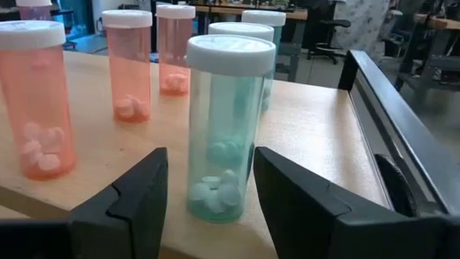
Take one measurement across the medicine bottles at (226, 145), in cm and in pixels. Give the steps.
Real size ≈ 6.5 cm
Edges: (224, 222), (231, 34)
Size in pixels = sqrt((231 - 224)^2 + (222 - 34)^2) = 188 px
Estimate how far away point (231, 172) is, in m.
0.098
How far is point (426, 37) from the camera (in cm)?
286.0
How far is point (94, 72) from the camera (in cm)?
25.8
